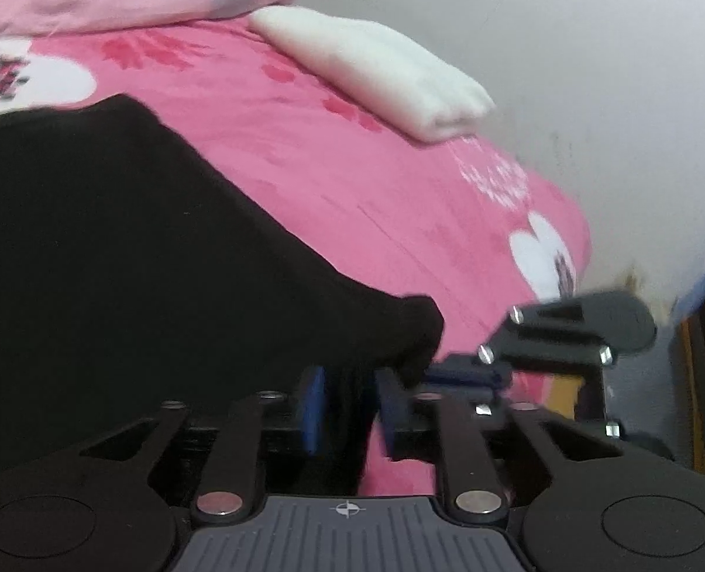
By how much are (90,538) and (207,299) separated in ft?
0.474

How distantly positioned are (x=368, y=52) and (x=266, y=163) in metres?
0.262

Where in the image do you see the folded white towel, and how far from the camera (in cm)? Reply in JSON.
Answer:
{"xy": [383, 71], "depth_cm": 45.5}

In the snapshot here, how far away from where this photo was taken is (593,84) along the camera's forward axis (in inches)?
43.07

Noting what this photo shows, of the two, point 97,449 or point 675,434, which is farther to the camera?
point 675,434

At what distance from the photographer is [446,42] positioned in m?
1.243

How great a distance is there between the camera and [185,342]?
0.169m

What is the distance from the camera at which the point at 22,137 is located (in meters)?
0.188

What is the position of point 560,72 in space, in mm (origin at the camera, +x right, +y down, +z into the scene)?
(638, -650, 1124)

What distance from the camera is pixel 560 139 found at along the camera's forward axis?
1.228 meters

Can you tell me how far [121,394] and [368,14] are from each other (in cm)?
152.3

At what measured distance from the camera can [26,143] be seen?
0.615 ft

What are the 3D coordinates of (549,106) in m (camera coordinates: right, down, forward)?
(0.613, -0.556, 1.195)

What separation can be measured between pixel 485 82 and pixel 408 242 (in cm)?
118.3

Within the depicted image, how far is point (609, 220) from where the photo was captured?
1.256m

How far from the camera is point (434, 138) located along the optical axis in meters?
0.475

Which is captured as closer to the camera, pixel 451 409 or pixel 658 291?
pixel 451 409
